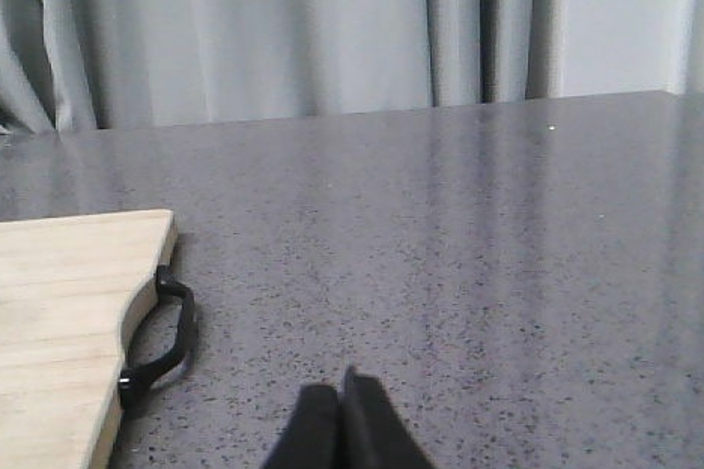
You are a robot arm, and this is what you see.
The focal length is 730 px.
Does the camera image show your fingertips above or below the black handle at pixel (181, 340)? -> Below.
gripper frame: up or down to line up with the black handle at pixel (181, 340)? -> Down.
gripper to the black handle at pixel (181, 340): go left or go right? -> Left.
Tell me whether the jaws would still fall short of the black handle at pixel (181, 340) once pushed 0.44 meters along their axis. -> No.
